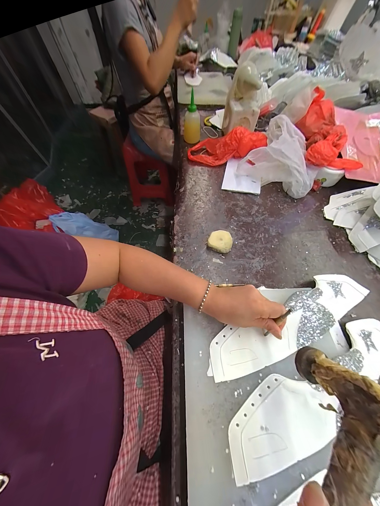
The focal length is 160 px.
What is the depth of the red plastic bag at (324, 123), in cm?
52.2
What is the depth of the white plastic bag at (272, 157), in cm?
54.0
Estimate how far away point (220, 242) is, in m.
0.423
